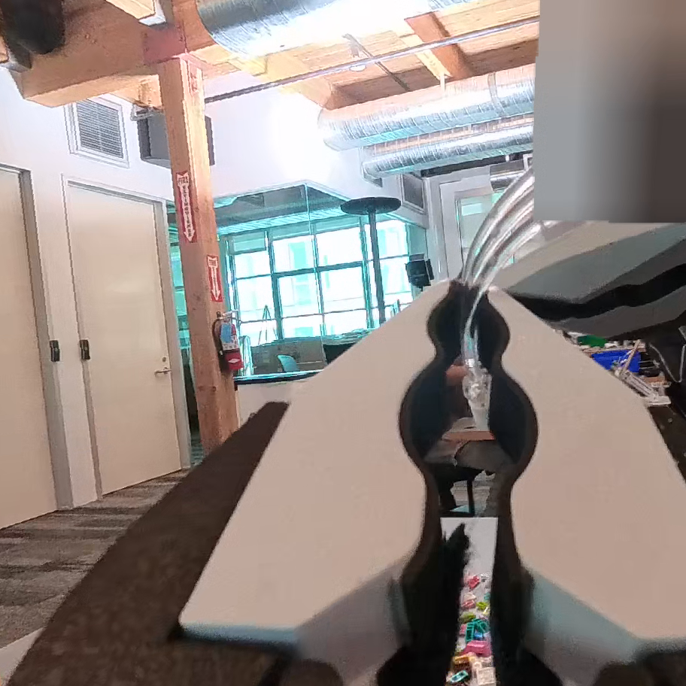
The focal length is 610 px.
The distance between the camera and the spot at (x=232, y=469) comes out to 3.5 inches.
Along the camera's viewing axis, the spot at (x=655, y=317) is 8.0 inches out.
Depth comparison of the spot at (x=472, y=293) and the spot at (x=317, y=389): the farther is the spot at (x=472, y=293).
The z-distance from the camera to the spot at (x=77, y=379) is 192.9 inches.
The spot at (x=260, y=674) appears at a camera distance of 2.5 inches.
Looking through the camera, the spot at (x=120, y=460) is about 204.9 inches away.
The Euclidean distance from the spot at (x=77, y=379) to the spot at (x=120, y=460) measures 29.6 inches.
